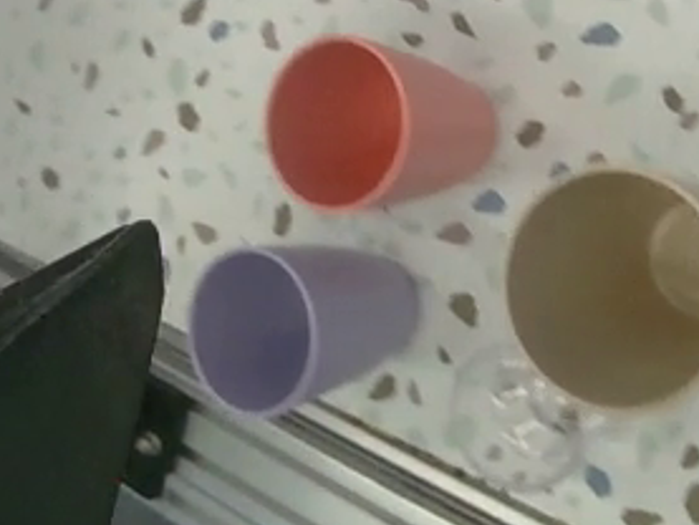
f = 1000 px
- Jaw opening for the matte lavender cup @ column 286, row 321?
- 6.9 centimetres
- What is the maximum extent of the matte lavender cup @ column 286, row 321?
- 11.4 centimetres
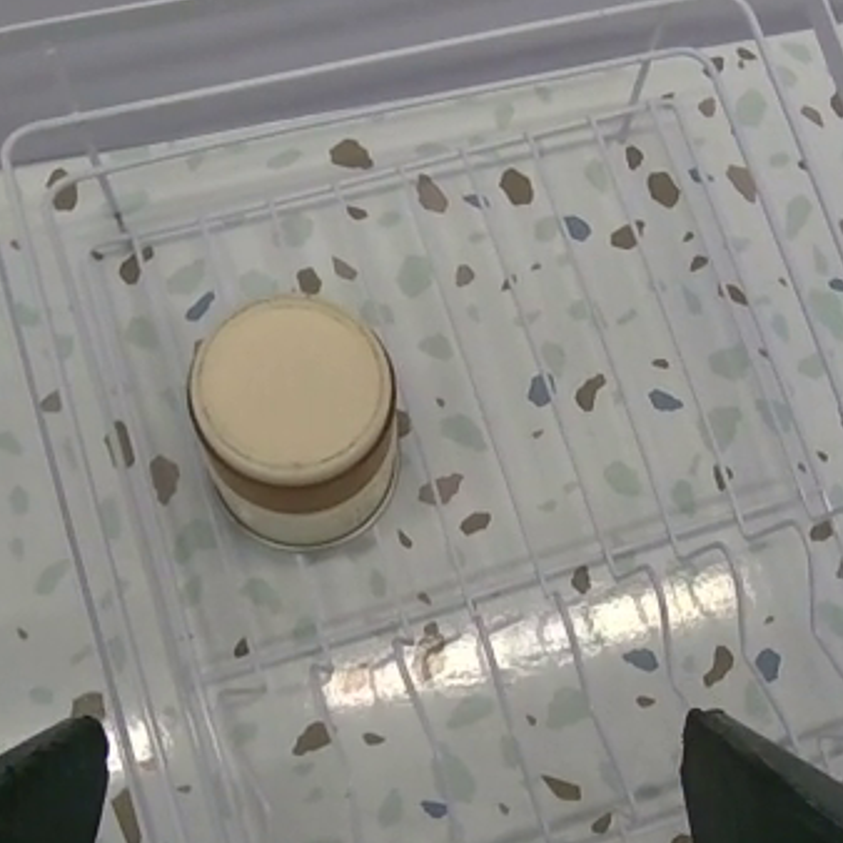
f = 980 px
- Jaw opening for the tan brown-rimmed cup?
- 6.5 centimetres
